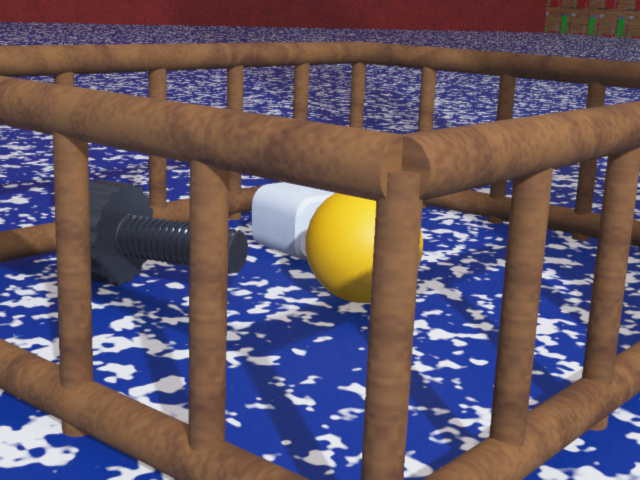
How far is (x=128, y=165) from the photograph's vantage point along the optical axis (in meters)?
0.595

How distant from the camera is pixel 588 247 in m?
0.436

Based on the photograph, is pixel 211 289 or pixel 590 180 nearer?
pixel 211 289

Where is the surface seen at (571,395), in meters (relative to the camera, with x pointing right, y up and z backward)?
(0.063, -0.039, -0.234)

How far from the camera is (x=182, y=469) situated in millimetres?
201

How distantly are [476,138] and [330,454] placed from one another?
0.096m

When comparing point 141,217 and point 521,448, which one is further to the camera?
point 141,217

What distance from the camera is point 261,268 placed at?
38.1cm

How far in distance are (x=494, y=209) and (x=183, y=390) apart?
254 millimetres

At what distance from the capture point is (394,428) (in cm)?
16.6

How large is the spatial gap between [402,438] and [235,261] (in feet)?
0.560

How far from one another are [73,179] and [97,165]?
386 mm

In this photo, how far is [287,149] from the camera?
0.166 meters

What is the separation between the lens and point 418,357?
0.292m

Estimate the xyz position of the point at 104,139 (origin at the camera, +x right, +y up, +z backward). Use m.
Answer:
(-0.046, 0.022, -0.201)

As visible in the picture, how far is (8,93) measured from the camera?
0.725ft

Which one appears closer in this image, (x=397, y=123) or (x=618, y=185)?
(x=618, y=185)
